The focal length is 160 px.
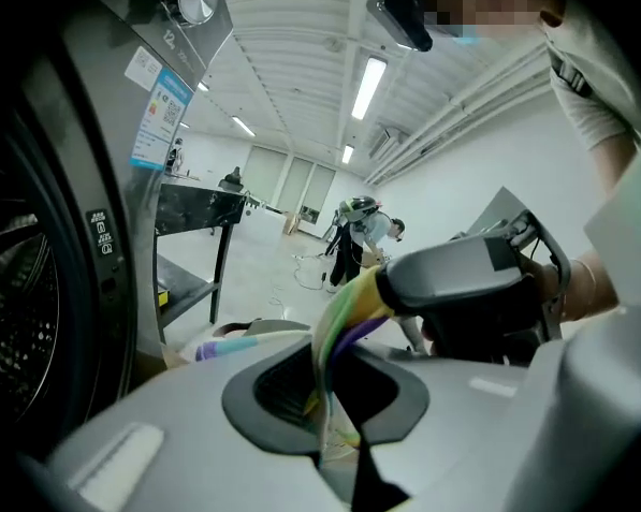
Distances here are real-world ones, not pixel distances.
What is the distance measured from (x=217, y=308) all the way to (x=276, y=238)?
7.682 ft

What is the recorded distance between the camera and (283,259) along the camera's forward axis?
268.2 cm

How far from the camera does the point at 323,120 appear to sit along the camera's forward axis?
2.884m

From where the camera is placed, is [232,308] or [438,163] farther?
[438,163]

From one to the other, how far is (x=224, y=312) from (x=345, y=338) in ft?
4.309

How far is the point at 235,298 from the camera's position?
130.5cm

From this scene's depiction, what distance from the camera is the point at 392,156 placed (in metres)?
2.796

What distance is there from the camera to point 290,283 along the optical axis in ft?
6.484

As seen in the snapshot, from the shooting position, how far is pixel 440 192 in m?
1.769

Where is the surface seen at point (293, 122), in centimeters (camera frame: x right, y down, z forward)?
(-65.5, -325.8, 329.0)

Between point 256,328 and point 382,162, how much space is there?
4.072 meters

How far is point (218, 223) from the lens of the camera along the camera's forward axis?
1.989ft

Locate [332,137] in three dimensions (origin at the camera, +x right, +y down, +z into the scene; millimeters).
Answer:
(289, -2927, 3496)

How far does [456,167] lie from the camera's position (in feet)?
4.933

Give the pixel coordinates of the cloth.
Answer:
[348, 308]

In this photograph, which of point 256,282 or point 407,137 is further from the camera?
point 407,137

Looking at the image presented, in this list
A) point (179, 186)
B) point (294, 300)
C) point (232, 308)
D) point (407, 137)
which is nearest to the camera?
point (179, 186)

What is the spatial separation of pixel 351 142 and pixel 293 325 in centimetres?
420.1
